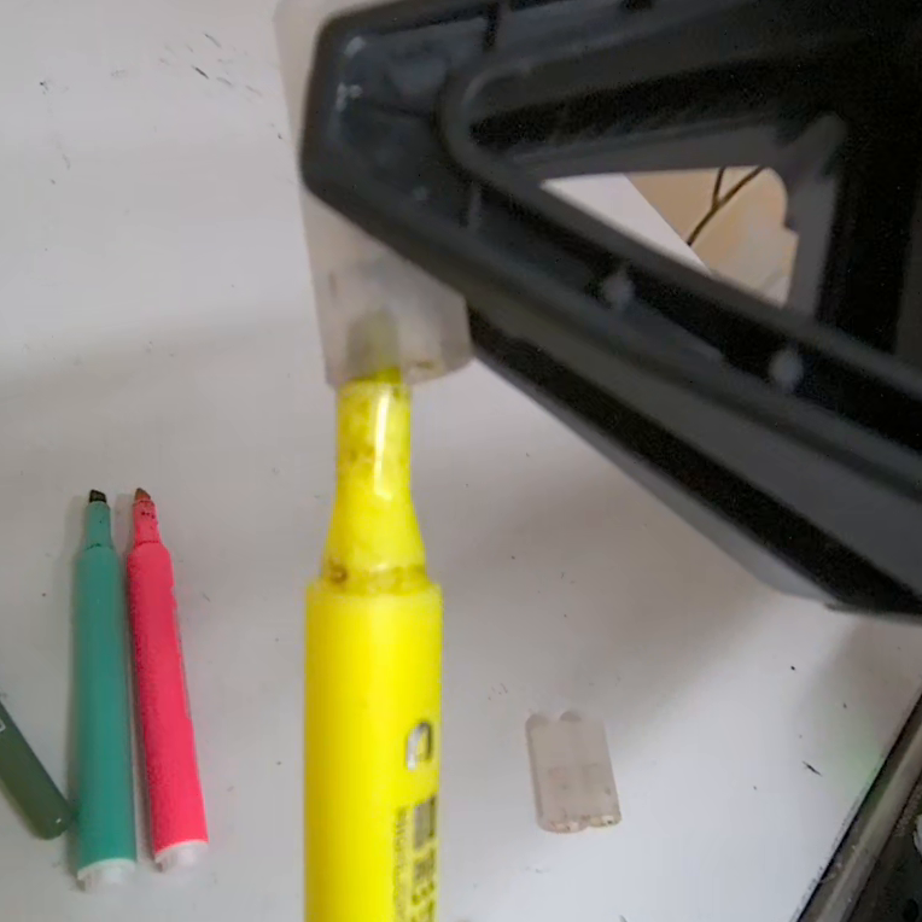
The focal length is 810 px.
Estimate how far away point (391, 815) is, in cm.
7.6
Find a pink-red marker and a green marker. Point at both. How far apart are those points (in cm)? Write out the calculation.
Pink-red marker: pixel (167, 725), depth ≈ 23.9 cm
Green marker: pixel (101, 635), depth ≈ 24.6 cm
Difference across the image ≈ 3.2 cm
Depth difference = 24.6 − 23.9 = 0.7 cm
Straight-line distance = √(difference across the image² + depth difference²) = √(3.2² + 0.7²) = 3.3 cm
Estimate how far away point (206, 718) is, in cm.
25.8
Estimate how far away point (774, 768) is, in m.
0.357
